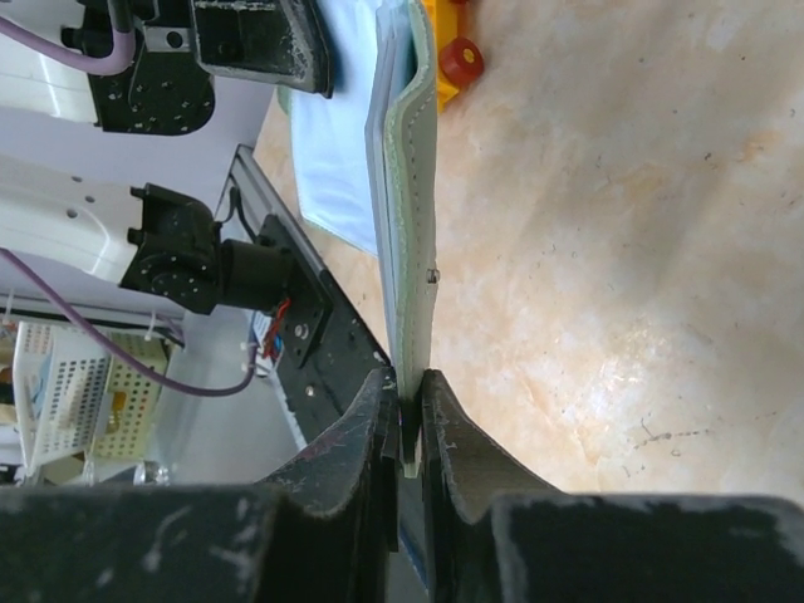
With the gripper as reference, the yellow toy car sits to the right.
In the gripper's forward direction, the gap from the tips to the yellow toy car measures 10.0 inches.
